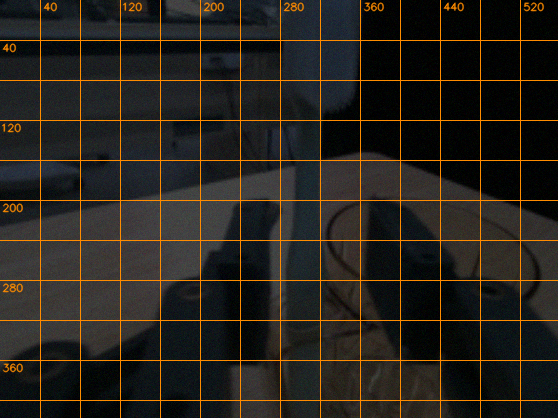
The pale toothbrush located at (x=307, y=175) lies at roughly 94 mm from the camera.
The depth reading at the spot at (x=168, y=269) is 288 mm.
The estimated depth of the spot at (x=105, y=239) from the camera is 324 mm.
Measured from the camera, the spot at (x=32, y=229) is 334 mm away.
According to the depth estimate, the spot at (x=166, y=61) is 1326 mm from the camera.
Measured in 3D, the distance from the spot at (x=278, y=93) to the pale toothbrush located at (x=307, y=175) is 1600 mm.
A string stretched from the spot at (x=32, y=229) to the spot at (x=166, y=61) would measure 1140 mm.
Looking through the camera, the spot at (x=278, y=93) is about 1618 mm away.
